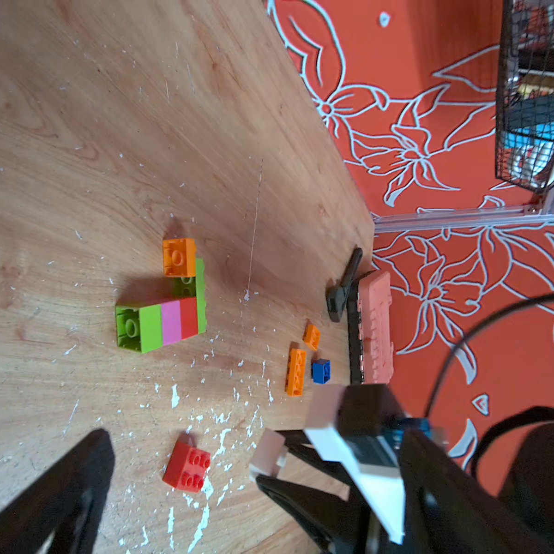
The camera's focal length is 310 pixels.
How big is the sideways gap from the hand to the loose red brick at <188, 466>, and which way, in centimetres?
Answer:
Should be 5.9 cm to the left.
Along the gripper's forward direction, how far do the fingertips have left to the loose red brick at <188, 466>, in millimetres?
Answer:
That'd be 113 mm.
